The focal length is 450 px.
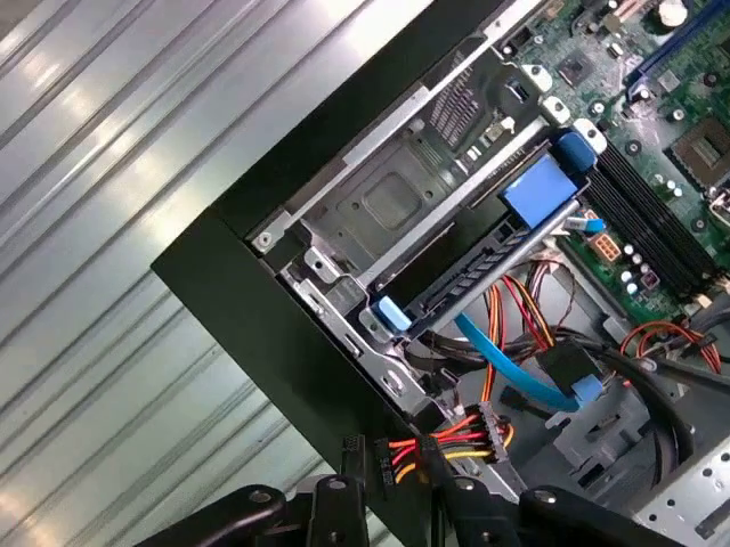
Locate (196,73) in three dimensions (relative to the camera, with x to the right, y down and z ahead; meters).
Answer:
(-0.132, -0.162, 0.352)

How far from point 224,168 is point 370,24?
16.0 centimetres

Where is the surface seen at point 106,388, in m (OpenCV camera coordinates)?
(-0.210, 0.088, 0.363)

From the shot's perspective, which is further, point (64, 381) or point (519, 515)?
point (64, 381)

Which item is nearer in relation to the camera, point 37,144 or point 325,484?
point 325,484

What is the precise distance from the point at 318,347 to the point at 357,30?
27.8 centimetres

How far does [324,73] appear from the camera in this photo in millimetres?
350

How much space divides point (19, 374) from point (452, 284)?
0.367 m

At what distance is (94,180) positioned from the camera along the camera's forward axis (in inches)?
14.04

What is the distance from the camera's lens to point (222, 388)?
0.361 m

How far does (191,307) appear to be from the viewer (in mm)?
182

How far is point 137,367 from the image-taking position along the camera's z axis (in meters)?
0.362

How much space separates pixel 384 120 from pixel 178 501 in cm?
34.5

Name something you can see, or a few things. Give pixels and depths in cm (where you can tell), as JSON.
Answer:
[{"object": "plug", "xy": [387, 462], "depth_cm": 17.3}, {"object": "disk", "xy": [479, 268], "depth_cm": 20.5}, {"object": "blue ribbon cable", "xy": [502, 365]}]

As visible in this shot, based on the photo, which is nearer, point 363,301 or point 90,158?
point 363,301

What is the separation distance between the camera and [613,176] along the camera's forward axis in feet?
1.061

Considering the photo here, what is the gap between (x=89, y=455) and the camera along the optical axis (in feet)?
1.195

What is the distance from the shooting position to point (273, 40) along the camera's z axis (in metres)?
0.350
